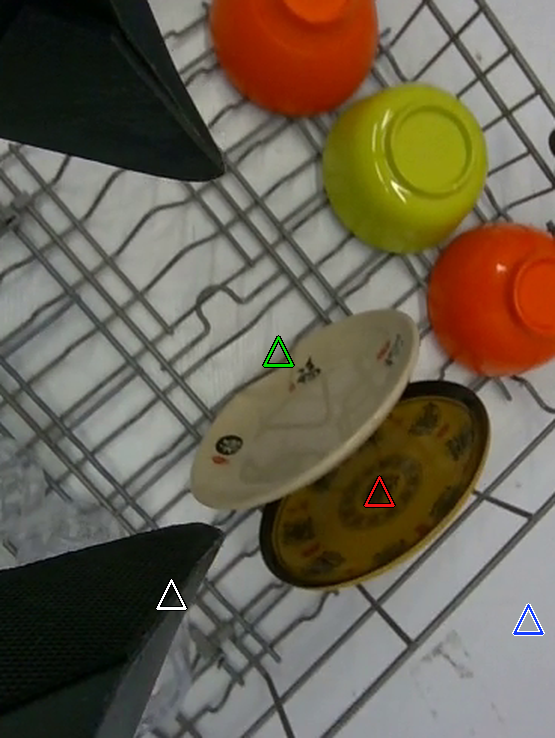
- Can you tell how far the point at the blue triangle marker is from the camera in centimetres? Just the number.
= 44
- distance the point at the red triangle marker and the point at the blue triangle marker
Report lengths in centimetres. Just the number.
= 21
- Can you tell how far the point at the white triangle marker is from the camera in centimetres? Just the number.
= 11
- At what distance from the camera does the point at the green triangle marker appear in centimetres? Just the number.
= 40
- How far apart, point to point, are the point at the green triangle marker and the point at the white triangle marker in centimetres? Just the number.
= 30
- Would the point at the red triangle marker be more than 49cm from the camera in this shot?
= No.
